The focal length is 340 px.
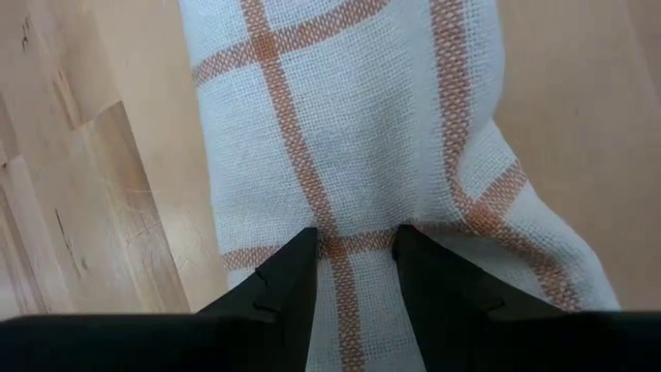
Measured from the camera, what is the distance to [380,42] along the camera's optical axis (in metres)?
0.100

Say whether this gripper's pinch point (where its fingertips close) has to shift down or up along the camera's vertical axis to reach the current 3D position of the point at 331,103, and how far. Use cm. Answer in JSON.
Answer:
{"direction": "up", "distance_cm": 4.5}

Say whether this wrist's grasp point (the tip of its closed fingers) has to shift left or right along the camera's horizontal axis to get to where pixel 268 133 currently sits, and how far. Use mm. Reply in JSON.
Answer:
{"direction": "left", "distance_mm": 32}

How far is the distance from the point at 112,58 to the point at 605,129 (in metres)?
0.190

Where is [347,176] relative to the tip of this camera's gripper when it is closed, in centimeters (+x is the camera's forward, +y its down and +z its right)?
(0.1, -2.2, -0.4)

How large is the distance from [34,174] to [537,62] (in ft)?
0.804

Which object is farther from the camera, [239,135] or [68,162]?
[68,162]

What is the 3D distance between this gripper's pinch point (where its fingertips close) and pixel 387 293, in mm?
20

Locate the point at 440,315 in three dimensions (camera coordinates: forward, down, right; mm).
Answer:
(74, 29, 25)

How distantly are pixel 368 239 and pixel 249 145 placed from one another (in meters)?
0.054

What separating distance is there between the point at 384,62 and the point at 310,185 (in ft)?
0.151

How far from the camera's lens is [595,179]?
0.295 feet

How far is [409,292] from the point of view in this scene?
0.092m

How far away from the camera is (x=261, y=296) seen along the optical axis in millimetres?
62

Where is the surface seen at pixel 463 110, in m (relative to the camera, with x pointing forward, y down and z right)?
(0.092, -0.021, 0.037)

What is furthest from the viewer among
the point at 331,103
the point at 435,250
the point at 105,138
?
the point at 105,138

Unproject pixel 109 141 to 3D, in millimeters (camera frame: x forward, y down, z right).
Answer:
(160, -22, -106)

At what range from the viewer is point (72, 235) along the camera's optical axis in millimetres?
181

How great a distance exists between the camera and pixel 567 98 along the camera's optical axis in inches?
3.54

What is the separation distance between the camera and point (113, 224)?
0.168m

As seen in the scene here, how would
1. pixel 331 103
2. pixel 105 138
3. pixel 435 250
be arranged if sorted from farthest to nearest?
pixel 105 138 > pixel 331 103 > pixel 435 250

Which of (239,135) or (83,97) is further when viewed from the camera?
(83,97)

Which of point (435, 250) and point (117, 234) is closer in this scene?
point (435, 250)

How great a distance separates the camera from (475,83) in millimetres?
90

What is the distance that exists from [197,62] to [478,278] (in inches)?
4.68

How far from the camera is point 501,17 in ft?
0.307
